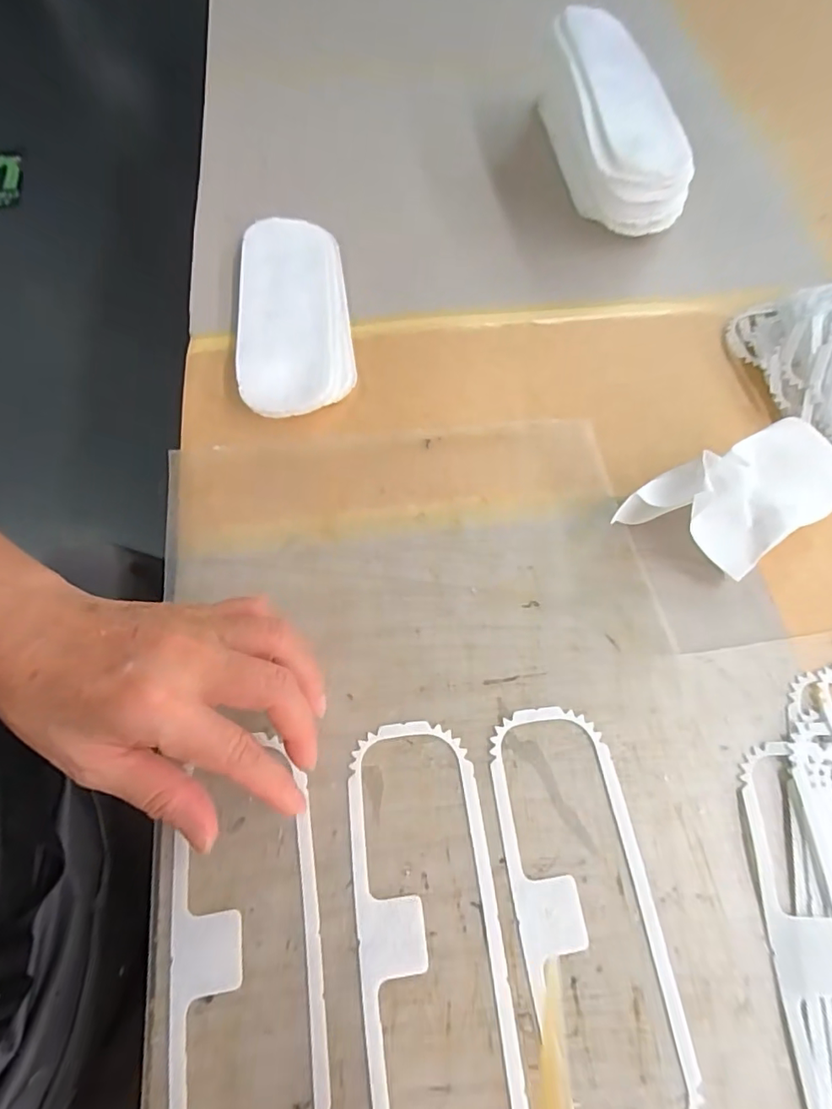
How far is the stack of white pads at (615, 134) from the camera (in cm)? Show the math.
Edge pixels: (565, 7), (655, 234)
Physical span ≈ 20.8 cm
Span in pixels = sqrt((655 - 565)^2 + (234 - 7)^2) = 244 px
Focal length ≈ 530 px
Depth = focal length * physical span / span in pixels = 530 * 20.8 / 244 = 45.2 cm
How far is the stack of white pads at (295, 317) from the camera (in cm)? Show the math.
Edge pixels: (276, 216), (301, 416)
Physical span ≈ 15.5 cm
Span in pixels = sqrt((301 - 276)^2 + (416 - 216)^2) = 202 px
Depth = focal length * physical span / span in pixels = 530 * 15.5 / 202 = 40.7 cm
